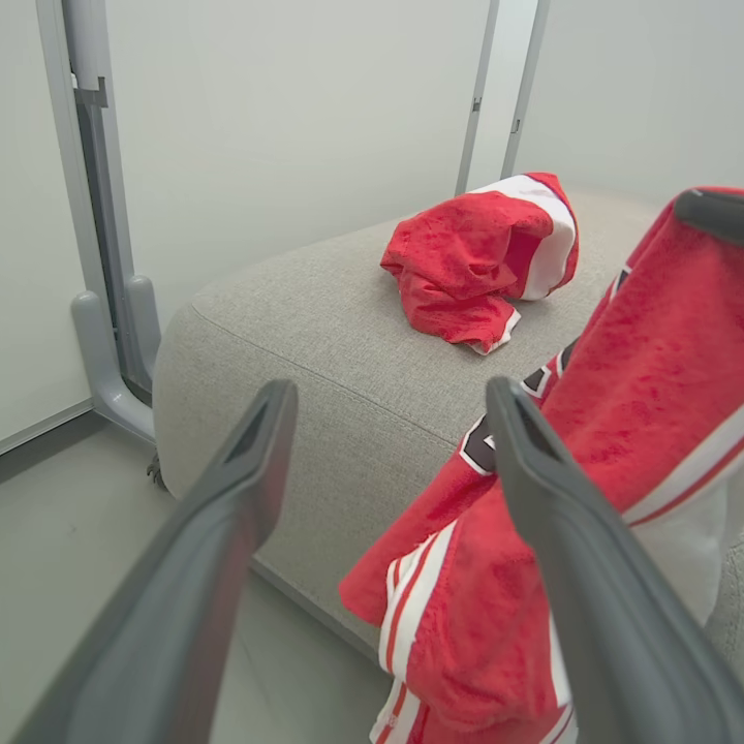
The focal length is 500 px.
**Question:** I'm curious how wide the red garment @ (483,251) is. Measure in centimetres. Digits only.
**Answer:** 15.3

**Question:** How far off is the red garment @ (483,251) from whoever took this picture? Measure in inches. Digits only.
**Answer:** 15.1

